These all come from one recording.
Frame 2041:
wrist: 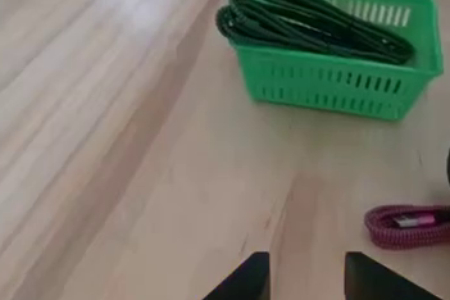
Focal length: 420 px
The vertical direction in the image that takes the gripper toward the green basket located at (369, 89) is up.
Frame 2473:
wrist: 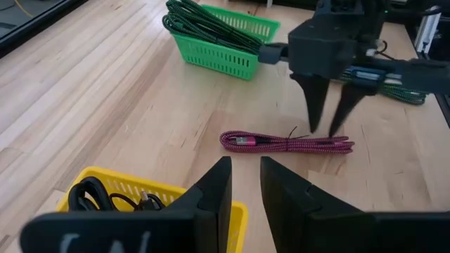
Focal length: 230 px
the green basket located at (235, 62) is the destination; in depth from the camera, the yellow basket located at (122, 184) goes farther
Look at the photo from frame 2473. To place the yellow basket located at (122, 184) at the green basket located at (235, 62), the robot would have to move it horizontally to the right in the image.
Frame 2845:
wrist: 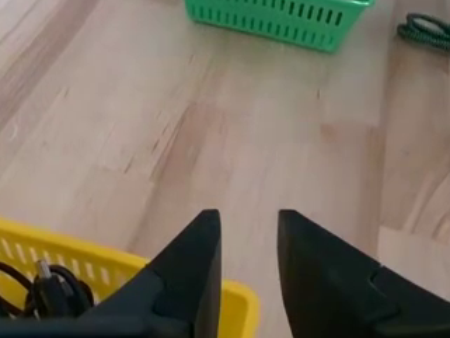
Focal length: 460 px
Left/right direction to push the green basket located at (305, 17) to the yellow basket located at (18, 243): left.
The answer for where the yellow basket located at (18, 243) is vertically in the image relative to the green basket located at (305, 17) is down.
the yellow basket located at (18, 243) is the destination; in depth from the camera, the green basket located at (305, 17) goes closer
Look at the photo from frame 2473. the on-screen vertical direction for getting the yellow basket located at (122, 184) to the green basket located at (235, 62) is up
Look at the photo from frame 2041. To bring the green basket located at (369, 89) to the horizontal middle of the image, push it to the left.
